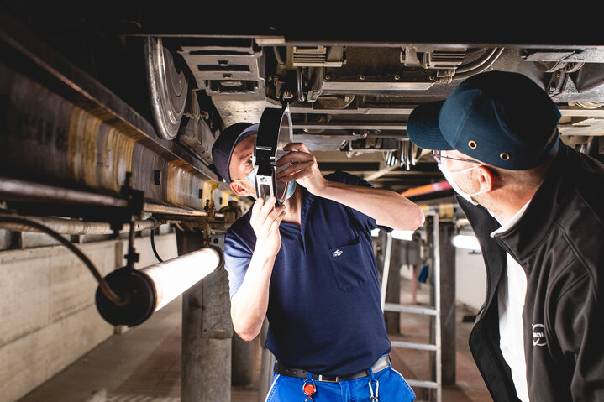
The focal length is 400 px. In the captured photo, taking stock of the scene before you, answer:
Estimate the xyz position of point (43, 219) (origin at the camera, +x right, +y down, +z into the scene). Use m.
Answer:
(-0.67, 0.05, 1.03)

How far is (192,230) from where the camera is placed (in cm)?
266

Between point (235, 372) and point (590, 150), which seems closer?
point (590, 150)

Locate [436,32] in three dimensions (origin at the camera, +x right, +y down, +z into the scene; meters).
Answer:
(0.39, -0.49, 1.17)

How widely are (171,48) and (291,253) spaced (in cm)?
101

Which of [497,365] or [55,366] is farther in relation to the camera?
[55,366]

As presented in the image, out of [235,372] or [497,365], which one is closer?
[497,365]

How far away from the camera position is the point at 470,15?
45.6 inches

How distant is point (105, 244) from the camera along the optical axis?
26.2 ft

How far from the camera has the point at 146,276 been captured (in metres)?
1.03

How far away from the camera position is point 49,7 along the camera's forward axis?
109 cm

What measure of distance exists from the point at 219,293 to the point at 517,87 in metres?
2.38

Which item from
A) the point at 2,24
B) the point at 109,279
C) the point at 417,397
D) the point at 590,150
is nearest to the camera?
the point at 2,24

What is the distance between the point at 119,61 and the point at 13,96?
2.49 feet

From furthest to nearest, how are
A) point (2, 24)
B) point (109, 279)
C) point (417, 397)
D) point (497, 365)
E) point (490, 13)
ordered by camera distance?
point (417, 397), point (497, 365), point (490, 13), point (109, 279), point (2, 24)

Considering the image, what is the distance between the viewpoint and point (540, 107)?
116 centimetres

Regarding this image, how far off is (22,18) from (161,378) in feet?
21.1

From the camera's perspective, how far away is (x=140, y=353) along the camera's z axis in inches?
297

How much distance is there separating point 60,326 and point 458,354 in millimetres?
7470

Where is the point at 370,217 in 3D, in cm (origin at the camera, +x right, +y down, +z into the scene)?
(32, 8, 190)

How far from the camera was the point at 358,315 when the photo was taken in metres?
1.81

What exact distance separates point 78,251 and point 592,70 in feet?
6.96

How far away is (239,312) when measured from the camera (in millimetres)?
1738
